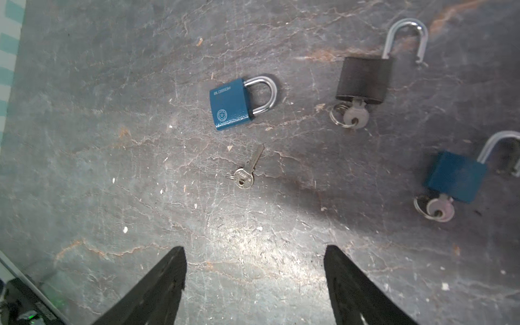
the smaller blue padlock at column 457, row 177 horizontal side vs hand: Right.
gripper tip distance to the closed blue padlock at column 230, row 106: 4.6 inches.
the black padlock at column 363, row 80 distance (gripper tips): 5.3 inches.
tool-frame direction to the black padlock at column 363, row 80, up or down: Up.
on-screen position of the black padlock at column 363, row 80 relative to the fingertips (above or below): Above.
